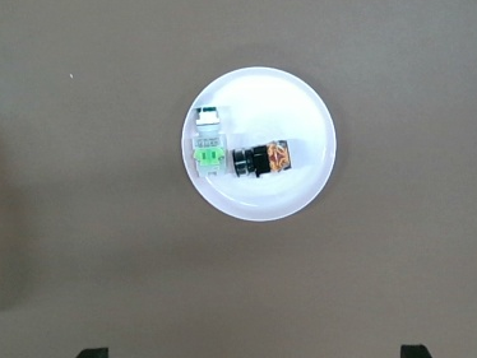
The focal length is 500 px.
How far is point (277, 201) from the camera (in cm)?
61.1
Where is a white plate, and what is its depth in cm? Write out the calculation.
Location: (265, 105)
Edges: (181, 144), (336, 144)
Size in the image = 336 − 181 = 155 px
Real size ≈ 18.5 cm
Distance from the camera = focal length × real size ÷ size in the image = 500 × 18.5 ÷ 155 = 59.7 cm
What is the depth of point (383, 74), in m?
0.591
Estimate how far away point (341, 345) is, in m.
0.644
